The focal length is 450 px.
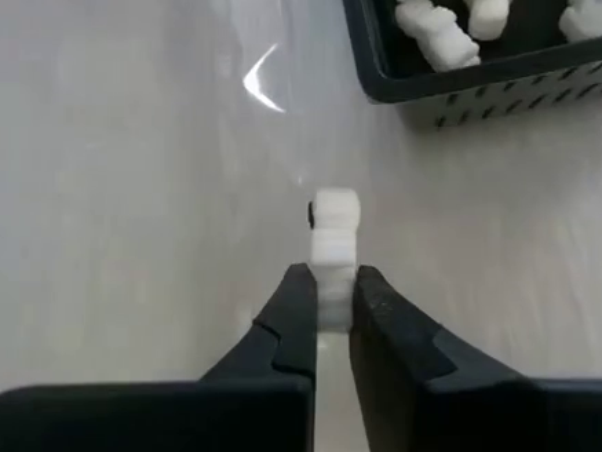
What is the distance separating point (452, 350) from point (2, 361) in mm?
161

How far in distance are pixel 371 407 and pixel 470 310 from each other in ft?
0.200

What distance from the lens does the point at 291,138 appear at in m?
0.158

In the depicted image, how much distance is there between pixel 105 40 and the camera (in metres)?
0.186

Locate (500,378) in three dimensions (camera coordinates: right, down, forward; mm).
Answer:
(27, 20, 60)

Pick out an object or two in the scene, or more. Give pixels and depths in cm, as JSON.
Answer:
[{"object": "small white trinket", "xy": [334, 234], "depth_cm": 10.3}, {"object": "black basket", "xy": [513, 69], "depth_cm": 9.3}]

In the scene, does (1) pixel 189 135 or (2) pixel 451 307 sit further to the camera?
(1) pixel 189 135

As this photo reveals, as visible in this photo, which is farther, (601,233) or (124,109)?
(124,109)

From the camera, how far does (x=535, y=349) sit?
0.416ft

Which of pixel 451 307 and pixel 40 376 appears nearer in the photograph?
pixel 451 307

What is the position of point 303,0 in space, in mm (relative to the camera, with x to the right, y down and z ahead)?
(1, -87, 171)

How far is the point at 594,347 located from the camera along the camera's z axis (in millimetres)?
124

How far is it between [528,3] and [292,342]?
141 millimetres

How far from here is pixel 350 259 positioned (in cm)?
10.0

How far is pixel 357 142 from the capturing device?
0.500 feet

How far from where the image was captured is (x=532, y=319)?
129 mm

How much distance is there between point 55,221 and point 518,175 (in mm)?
164

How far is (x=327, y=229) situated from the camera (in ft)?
0.342
